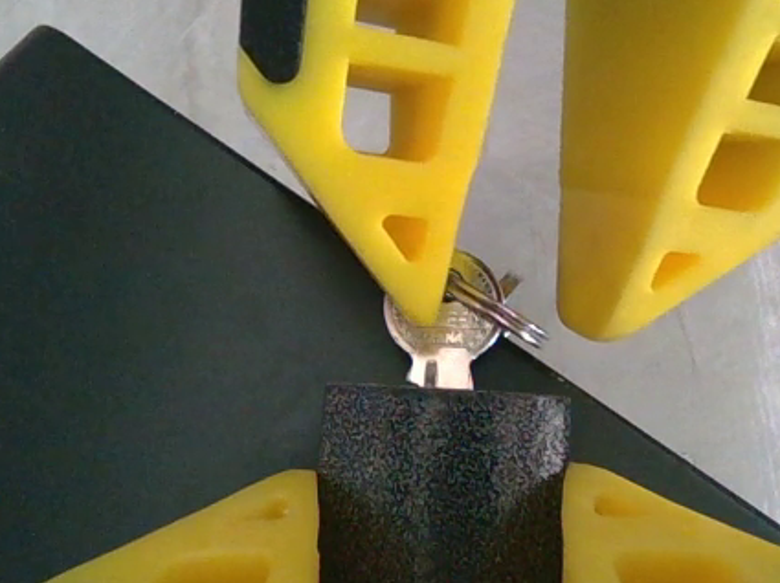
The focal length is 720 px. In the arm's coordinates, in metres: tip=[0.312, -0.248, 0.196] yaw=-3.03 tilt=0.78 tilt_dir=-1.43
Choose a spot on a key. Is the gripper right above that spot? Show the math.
Key: at (443, 347)
Going straight down, the gripper lands at: (441, 516)
Error right in the image ≈ 0.000 m
Error up in the image ≈ 0.022 m
Image right, in the arm's axes = (cos(yaw), sin(yaw)) = (cos(-3.03), sin(-3.03)) = (-0.994, -0.111)
Image up, in the arm's axes = (-sin(yaw), cos(yaw)) = (0.111, -0.994)
Move = error right * image right + error up * image up = 0.000 * (-0.994, -0.111) + 0.022 * (0.111, -0.994) = (0.002, -0.022) m
Target = tip + move = (0.312, -0.248) + (0.002, -0.022) = (0.314, -0.270) m
Distance to move = sqrt(0.002^2 + (-0.022)^2) = 0.022 m
Lined up (within 0.02 m)? 0.022 >= 0.02, so no
